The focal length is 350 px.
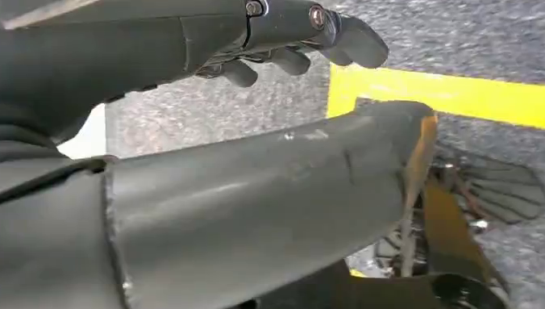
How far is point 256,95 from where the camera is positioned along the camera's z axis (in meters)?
0.912

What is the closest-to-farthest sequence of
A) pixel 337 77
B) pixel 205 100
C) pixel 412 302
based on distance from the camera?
pixel 412 302, pixel 337 77, pixel 205 100

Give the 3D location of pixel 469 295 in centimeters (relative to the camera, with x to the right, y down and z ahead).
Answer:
(13.7, 9.8, 23.8)

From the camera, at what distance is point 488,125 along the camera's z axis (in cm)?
54.0

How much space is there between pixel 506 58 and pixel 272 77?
0.511 m

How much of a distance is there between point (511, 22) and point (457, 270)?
0.430 meters

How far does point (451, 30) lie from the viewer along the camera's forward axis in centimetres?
55.2

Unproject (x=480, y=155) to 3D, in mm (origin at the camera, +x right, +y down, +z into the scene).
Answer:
(340, 1, 552)

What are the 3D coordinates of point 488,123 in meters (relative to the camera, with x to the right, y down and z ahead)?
(0.346, -0.049, 0.538)

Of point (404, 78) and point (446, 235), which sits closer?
point (446, 235)

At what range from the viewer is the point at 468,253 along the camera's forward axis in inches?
11.20

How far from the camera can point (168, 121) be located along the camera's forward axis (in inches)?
47.20

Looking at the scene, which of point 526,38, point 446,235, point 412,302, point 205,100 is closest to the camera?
point 412,302

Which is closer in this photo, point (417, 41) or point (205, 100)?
point (417, 41)

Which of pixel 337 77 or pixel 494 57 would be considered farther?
pixel 337 77

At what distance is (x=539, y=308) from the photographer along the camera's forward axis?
1.776ft

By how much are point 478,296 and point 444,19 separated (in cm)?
47.6

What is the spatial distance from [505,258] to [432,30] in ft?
1.309

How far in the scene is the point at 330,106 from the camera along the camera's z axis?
73.3 cm

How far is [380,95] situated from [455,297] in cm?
47.7

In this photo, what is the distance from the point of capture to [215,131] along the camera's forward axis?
3.425 ft

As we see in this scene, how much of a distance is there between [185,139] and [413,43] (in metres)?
0.775

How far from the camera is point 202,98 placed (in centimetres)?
106.3
